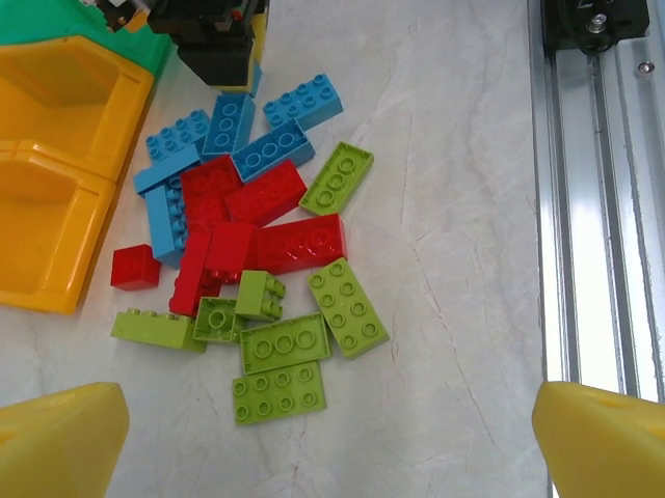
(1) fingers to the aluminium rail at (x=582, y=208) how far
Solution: 26.3 centimeters
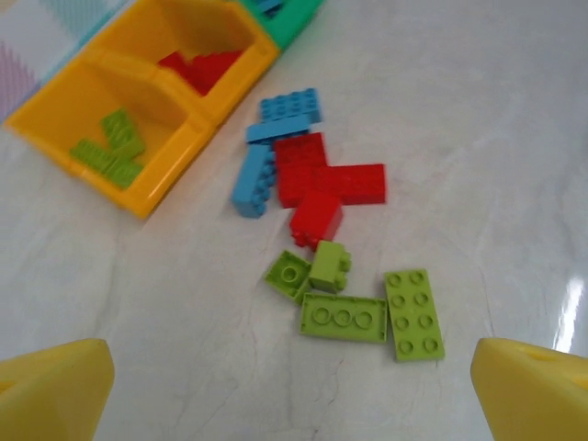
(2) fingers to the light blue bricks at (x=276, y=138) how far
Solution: 28.2 centimeters
